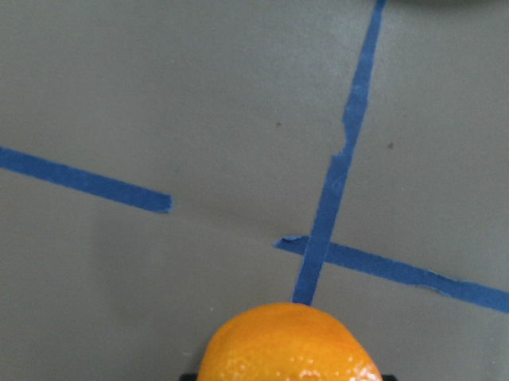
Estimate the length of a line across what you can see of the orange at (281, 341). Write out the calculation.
Physical size: about 5.9 cm
Endpoints: (210, 341), (356, 341)
Size in the image = 356 - 210 = 146 px
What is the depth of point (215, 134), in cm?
17.7
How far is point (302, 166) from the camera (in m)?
0.177
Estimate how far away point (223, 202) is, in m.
0.176
